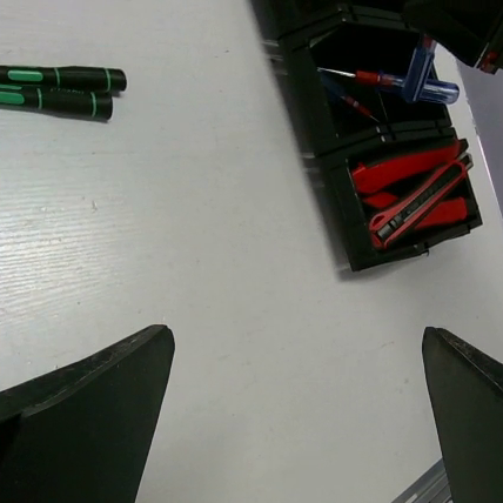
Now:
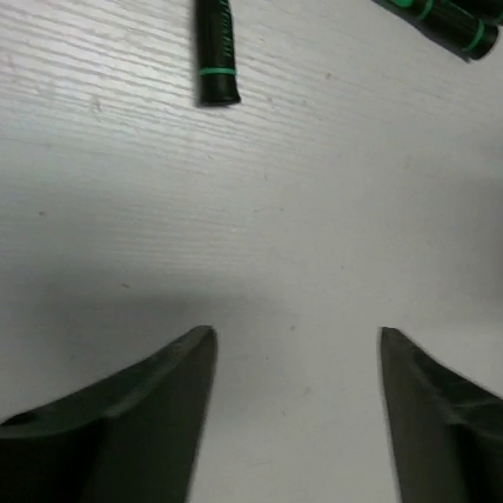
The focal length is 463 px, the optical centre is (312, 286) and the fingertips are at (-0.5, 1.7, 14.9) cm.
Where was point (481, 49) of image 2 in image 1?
[106, 111]
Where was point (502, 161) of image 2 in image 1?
[182, 177]
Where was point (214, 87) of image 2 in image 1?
out of view
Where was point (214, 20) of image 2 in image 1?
out of view
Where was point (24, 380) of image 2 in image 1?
out of view
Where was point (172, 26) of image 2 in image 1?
out of view
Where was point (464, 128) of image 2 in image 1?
[132, 167]
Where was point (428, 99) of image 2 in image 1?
[86, 157]
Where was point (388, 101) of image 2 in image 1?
[51, 170]
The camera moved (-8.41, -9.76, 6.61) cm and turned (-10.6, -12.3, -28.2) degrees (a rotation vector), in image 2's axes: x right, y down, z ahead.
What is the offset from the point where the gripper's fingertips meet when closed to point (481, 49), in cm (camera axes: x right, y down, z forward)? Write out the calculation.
In image 1: (106, 111)
Lens distortion: small
With the camera's turn undone = (106, 111) rotated by (10.6, 12.3, 28.2) degrees = (329, -40)
Shift in x = 329 - 481 = -152 px
Pixels from centre = 329 - 312 = 17 px
Depth = (focal length × move right - pixels from centre × move ahead) / shift = (463 × (-8.41) - 17 × 6.61) / (-152) = (-3893.83 - 112.37) / (-152) = -4006.2 / (-152) = 26.4 cm
Right of the camera ≈ 9.7 cm
Down from the camera ≈ -13.7 cm
From the fingertips = (right, down, depth) - fingertips = (9.7, -13.7, 26.4) - (-0.5, 1.7, 14.9) = (10.2, -15.4, 11.5) cm
Would the fingertips close on that exact spot? no
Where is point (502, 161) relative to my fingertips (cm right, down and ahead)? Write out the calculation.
In image 1: (182, 177)
Lens distortion: small
With the camera's turn undone = (182, 177) rotated by (10.6, 12.3, 28.2) degrees = (366, 60)
Shift in x = 366 - 502 = -136 px
Pixels from centre = 366 - 312 = 54 px
Depth = (focal length × move right - pixels from centre × move ahead) / shift = (463 × (-8.41) - 54 × 6.61) / (-136) = (-3893.83 - 356.94) / (-136) = -4250.77 / (-136) = 31.3 cm
Right of the camera = (x - centre x) × depth / focal length = (502 - 312) × 31.3 / 463 = 12.8 cm
Down from the camera = (y - centre y) × depth / focal length = (161 - 286) × 31.3 / 463 = -8.5 cm
From the fingertips = (right, down, depth) - fingertips = (12.8, -8.5, 31.3) - (-0.5, 1.7, 14.9) = (13.3, -10.2, 16.4) cm
Would the fingertips close on that exact spot? no
